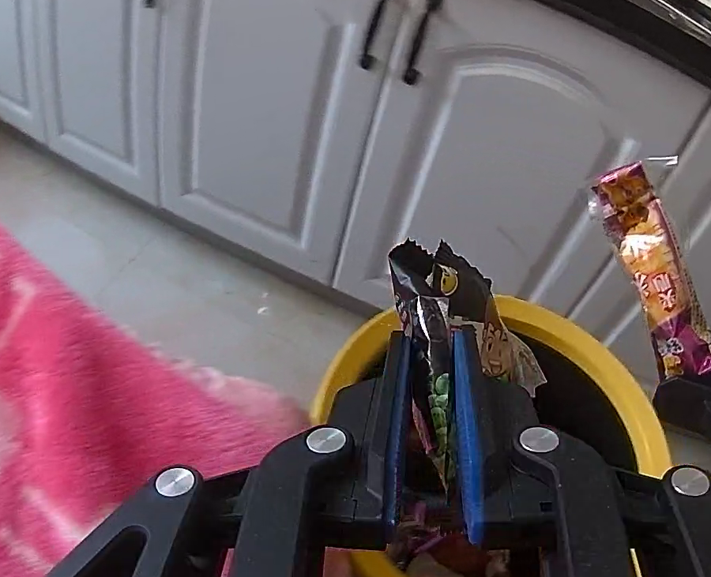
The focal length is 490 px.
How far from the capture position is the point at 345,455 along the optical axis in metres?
0.08

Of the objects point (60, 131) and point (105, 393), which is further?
point (60, 131)

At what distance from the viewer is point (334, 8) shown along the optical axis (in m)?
0.55

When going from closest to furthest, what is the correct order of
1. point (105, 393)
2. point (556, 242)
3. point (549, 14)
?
1. point (105, 393)
2. point (549, 14)
3. point (556, 242)

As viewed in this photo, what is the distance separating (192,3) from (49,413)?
64.9 cm

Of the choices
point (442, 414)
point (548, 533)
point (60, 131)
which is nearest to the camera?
point (548, 533)

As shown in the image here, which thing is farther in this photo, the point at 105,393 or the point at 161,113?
the point at 161,113

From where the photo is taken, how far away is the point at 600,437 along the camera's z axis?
1.217ft

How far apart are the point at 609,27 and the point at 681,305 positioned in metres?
0.45

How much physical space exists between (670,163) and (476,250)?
32.0cm

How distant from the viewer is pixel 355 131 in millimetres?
668

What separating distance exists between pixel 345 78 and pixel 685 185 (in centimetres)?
48.5

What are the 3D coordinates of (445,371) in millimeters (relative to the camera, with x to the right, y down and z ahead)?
(22, 21, 117)

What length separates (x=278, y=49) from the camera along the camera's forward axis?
24.55 inches

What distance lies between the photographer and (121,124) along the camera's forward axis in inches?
33.42

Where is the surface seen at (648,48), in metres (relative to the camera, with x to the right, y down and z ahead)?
(0.325, -0.267, 0.424)

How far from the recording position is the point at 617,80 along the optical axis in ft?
1.56

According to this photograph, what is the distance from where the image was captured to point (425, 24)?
51.7 centimetres

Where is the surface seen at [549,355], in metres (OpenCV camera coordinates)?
(0.164, 0.060, 0.391)

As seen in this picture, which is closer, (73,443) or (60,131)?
(73,443)

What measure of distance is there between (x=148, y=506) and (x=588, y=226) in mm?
674

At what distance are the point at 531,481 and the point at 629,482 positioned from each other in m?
0.02

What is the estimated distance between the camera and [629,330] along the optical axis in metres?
0.72
